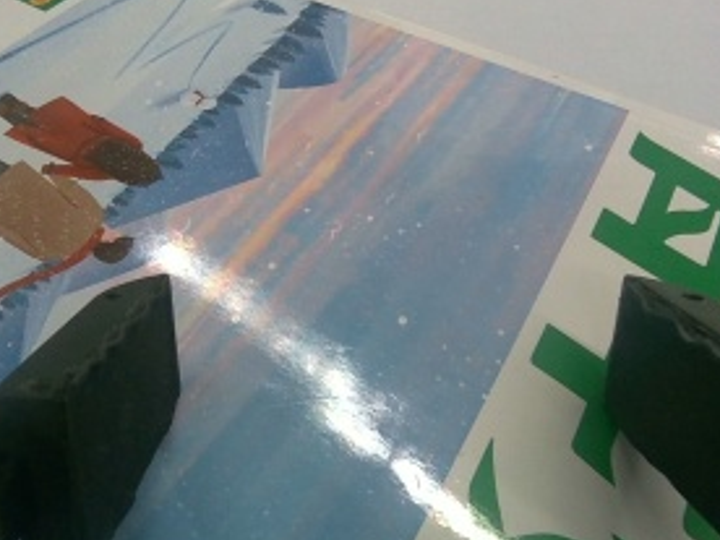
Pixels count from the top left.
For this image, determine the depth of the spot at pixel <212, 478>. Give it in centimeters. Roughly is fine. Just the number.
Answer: 9
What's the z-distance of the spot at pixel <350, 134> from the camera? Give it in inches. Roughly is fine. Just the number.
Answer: 5
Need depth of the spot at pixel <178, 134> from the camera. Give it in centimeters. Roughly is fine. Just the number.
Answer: 14
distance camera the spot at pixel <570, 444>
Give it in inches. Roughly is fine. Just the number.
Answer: 4
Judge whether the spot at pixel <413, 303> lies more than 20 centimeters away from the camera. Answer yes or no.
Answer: No.
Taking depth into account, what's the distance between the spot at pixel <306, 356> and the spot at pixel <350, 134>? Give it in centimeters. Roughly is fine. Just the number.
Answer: 6
